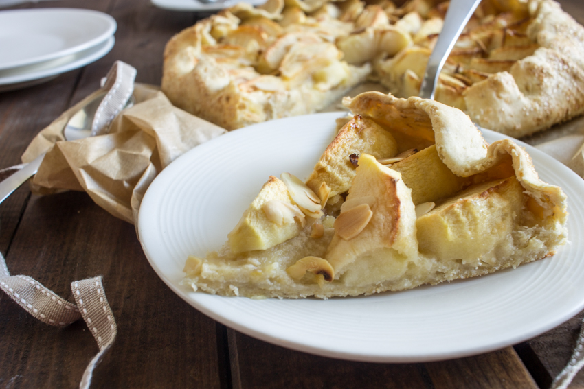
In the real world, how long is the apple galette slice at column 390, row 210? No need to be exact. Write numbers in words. thirteen centimetres
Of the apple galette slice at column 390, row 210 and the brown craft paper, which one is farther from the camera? the brown craft paper
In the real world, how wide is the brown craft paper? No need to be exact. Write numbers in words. nine centimetres
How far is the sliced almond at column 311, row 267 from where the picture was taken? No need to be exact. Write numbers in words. twenty-one centimetres
